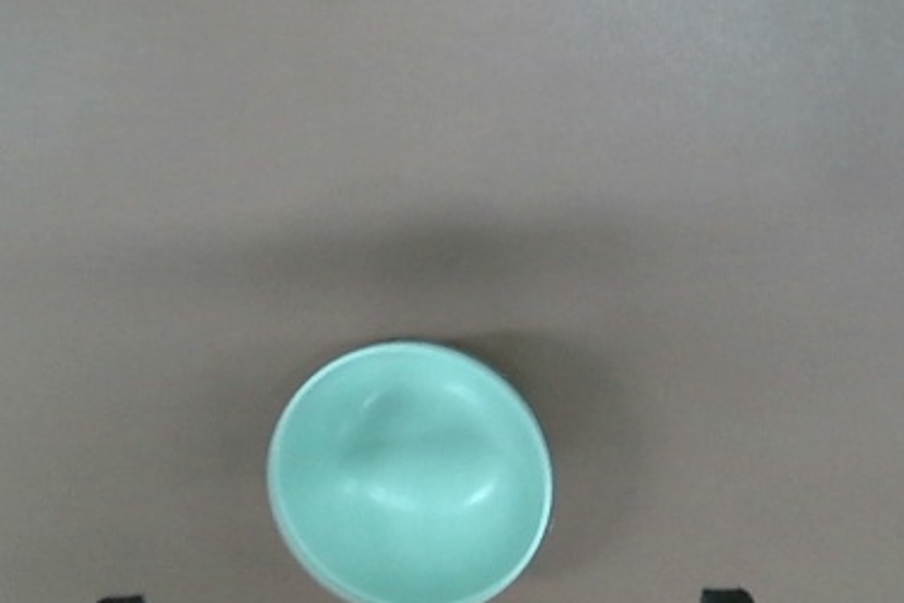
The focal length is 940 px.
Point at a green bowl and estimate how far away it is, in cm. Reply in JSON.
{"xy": [411, 464], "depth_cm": 48.1}
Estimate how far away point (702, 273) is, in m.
0.45
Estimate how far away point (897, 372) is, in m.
0.45
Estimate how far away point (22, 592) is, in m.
0.53
